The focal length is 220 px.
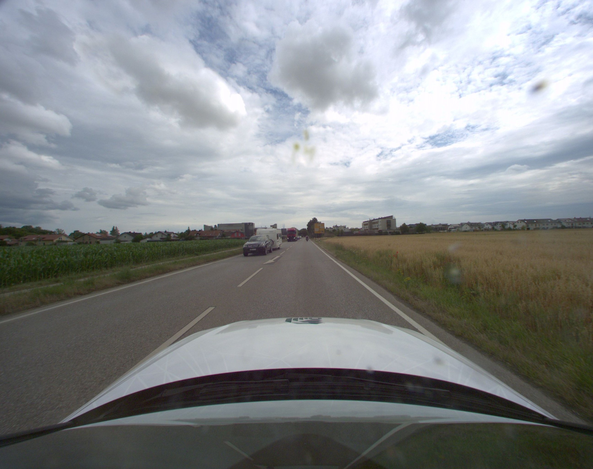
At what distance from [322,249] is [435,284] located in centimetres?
1750

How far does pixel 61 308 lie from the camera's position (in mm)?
5129

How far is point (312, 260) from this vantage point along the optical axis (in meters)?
13.3

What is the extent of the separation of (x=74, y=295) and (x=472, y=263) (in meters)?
11.1

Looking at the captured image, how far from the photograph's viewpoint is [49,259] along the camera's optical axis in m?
11.5

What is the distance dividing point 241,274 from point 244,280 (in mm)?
1407

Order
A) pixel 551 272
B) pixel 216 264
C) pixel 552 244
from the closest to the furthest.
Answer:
pixel 551 272 → pixel 552 244 → pixel 216 264

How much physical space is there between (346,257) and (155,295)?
1109cm

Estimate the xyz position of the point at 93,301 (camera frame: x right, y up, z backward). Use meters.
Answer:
(-5.30, -1.73, -5.68)

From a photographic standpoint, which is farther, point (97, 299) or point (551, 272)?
point (97, 299)

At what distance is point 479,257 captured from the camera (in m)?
6.35

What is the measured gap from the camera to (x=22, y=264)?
10476 mm

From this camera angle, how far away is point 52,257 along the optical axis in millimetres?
11677

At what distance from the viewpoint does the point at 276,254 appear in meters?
18.5

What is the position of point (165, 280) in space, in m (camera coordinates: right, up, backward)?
(-5.06, -1.76, -8.32)

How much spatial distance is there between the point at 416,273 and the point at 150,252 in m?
20.7

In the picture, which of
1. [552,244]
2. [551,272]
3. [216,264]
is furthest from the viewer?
[216,264]

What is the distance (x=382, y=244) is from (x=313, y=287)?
9456 millimetres

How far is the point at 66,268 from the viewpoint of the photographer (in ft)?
40.6

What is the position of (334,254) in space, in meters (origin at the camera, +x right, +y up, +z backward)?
(2.61, -1.62, -16.91)

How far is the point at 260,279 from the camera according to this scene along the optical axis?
7.61 m

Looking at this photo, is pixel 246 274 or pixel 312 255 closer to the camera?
pixel 246 274

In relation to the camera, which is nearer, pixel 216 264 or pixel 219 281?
pixel 219 281
